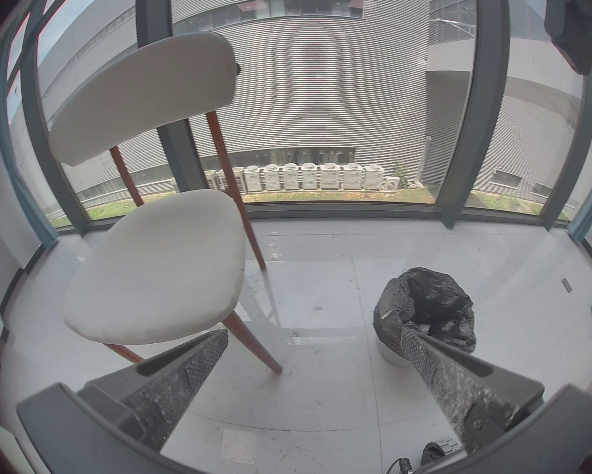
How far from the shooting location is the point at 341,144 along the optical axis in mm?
813

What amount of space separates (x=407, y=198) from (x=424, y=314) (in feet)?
2.57

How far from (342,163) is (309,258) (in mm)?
500

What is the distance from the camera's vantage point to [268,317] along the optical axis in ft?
2.02

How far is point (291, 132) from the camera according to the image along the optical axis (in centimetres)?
78.7

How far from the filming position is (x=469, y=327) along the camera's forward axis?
28.3 cm

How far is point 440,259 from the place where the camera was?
0.73 m

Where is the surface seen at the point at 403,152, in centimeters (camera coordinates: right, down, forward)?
(54.2, -44.0, 80.6)

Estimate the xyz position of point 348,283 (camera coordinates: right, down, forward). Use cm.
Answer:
(20.5, 18.2, 69.6)

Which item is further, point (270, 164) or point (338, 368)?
point (270, 164)

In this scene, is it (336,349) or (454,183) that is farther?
(454,183)

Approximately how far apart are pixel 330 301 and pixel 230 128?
870 millimetres

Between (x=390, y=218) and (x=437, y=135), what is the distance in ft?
1.73

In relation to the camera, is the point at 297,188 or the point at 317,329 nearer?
the point at 317,329

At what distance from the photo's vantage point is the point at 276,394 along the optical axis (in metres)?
0.43

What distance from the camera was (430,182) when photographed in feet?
2.93

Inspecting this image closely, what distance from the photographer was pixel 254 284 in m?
0.72

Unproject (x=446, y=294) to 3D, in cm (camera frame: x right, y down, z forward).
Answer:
(38.5, 14.6, 37.0)

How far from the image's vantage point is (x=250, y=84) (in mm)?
640

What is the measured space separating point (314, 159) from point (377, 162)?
12.77 inches

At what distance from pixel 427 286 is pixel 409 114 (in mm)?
790
